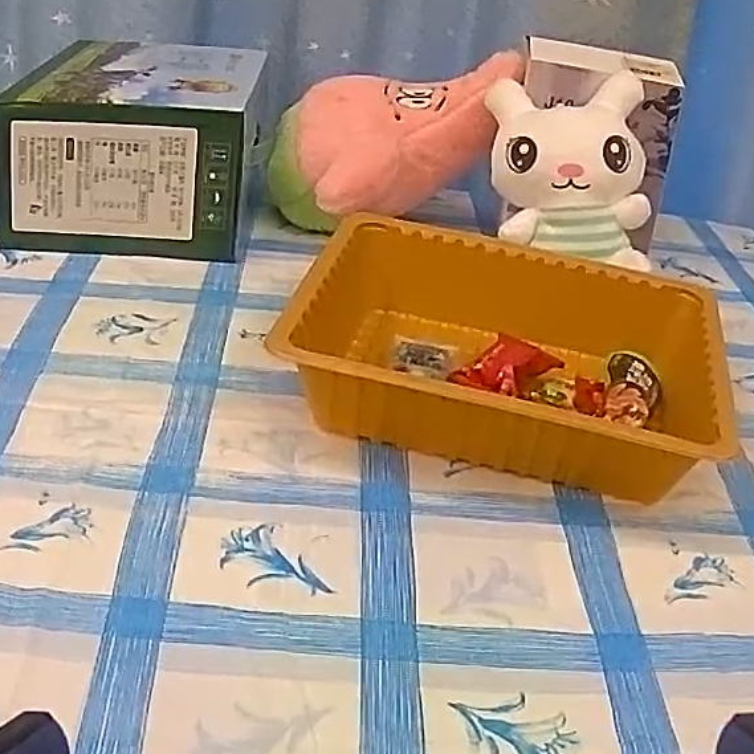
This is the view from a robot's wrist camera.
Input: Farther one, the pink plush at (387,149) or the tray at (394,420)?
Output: the pink plush
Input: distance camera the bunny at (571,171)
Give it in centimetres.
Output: 73.5 cm
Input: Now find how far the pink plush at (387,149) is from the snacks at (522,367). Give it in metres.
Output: 0.270 m
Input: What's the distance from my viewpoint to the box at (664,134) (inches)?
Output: 31.2 in
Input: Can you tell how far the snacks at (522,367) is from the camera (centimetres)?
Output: 63.9 cm
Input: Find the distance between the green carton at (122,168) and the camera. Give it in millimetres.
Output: 728 mm
